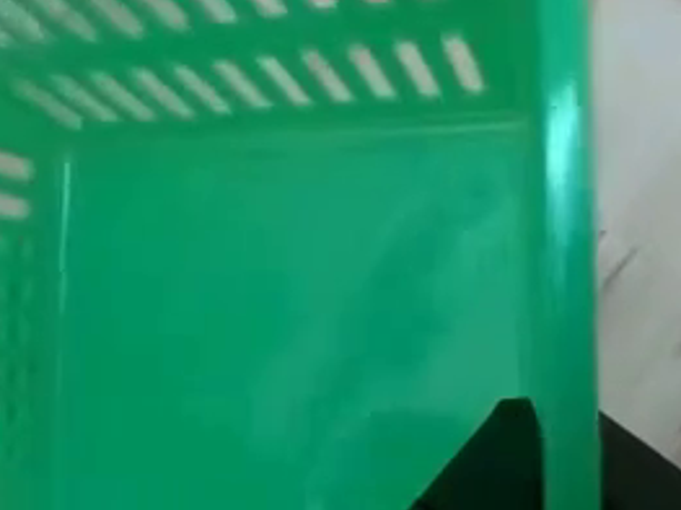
Checking: how far is the surface at <609, 330> from my camera right now? Reply in plain English.
The depth is 22.0 cm.
For the surface at <612, 337> and the surface at <570, 451>, how much farther from the camera is the first? Reply in plain English.
That's about 13.8 cm.
Which is the more distant of the surface at <32, 438> and the surface at <677, 53>? Reply in plain English.
That would be the surface at <677, 53>.
Tell me if the surface at <669, 89> is nearer to the camera than 50 cm.
Yes.
If I'm looking through this camera, how far away is the surface at <602, 480>? Reply in plain English.
That's 7.7 cm.
Distance, the surface at <570, 451> to the surface at <677, 53>? Reply in plain English.
They're about 19.1 cm apart.
What is the distance between the surface at <669, 89> and the surface at <602, 480>, measured point to point? Reply in plain English.
The distance is about 18.7 cm.
